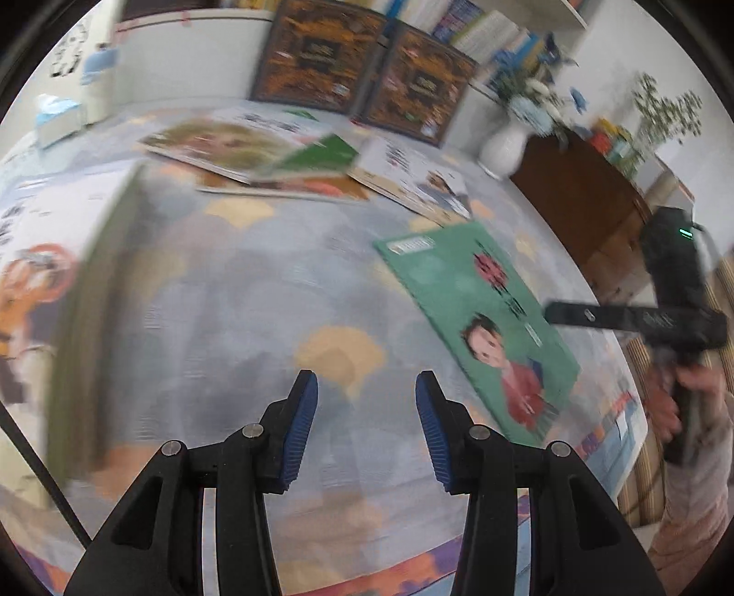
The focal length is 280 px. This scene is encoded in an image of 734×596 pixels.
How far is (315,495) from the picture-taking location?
0.117 m

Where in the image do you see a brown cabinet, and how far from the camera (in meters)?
[582,201], 0.481 meters

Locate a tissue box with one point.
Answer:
[59, 118]

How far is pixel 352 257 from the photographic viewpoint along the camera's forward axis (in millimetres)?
223

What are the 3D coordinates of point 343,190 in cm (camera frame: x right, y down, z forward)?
(-2.1, -11.7, 27.0)

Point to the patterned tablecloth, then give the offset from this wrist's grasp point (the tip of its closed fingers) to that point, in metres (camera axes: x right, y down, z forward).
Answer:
(257, 294), offset (-0.069, -0.042, 0.042)

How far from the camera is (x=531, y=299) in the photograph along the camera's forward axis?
29.8cm

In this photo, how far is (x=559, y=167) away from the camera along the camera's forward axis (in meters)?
0.520

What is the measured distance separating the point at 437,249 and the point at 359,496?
0.761ft

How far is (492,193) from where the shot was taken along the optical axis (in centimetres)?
47.8

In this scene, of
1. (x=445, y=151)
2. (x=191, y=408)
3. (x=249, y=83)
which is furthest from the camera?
(x=445, y=151)

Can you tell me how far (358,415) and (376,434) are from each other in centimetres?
1.6

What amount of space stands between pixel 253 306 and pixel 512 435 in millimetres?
208

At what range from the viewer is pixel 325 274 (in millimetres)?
203

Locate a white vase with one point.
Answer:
(503, 147)

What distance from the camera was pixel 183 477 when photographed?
0.051m

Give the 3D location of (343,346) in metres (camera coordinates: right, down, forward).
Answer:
(-0.013, 0.026, 0.175)

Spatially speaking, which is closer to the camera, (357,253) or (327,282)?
(327,282)

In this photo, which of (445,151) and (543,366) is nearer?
(543,366)

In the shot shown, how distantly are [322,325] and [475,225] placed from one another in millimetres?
266

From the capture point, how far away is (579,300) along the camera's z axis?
371mm

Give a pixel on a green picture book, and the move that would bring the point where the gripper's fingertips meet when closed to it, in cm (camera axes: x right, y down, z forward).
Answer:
(486, 321), offset (11.2, -2.0, 11.1)
